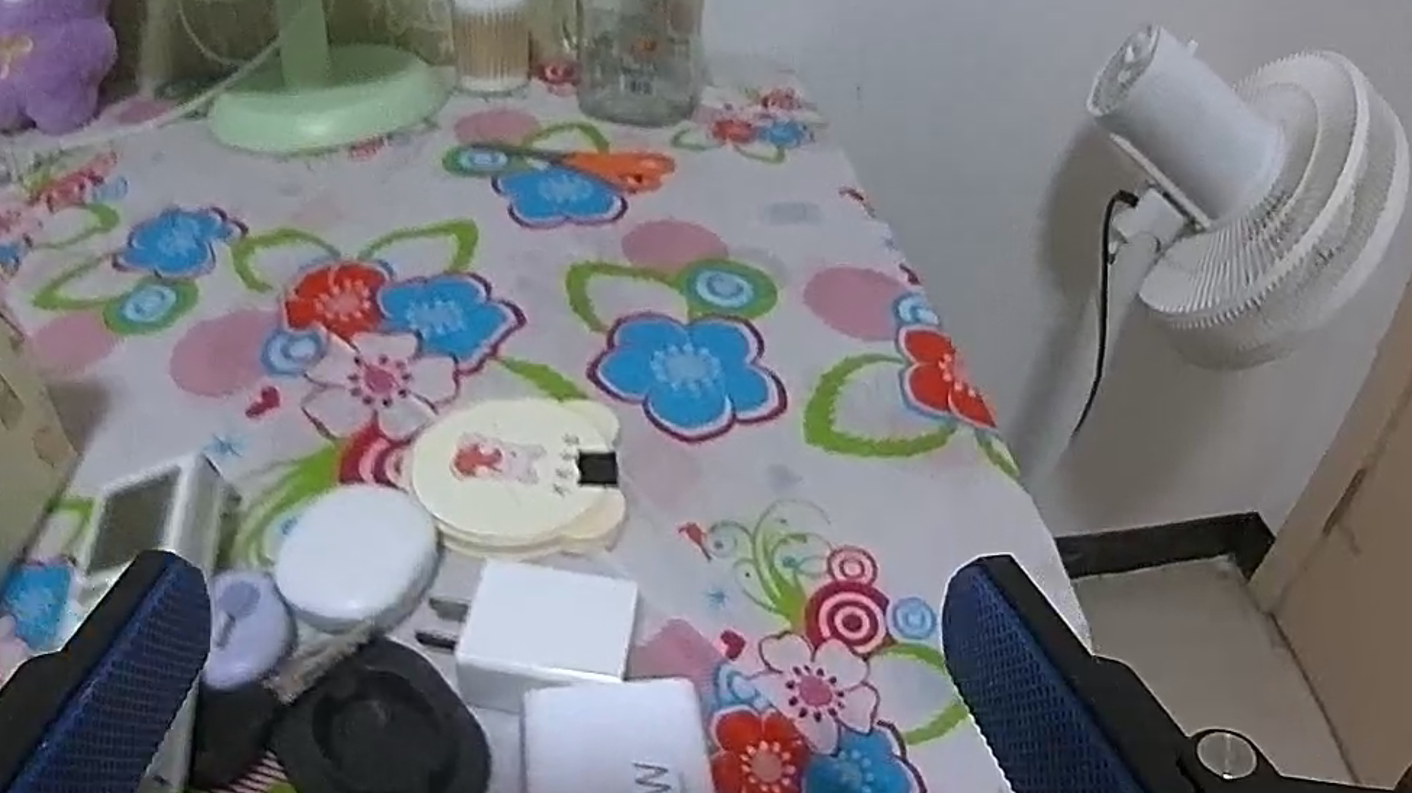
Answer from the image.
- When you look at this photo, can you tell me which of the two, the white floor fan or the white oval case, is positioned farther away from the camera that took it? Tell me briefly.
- Looks like the white floor fan.
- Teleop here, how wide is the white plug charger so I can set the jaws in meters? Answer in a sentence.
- I'd say 0.045 m.
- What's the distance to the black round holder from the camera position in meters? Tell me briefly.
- Looks like 0.214 m.
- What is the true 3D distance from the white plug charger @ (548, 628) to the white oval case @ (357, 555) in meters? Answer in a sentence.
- The distance is about 0.067 m.
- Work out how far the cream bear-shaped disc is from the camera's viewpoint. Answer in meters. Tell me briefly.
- About 0.296 m from the camera.
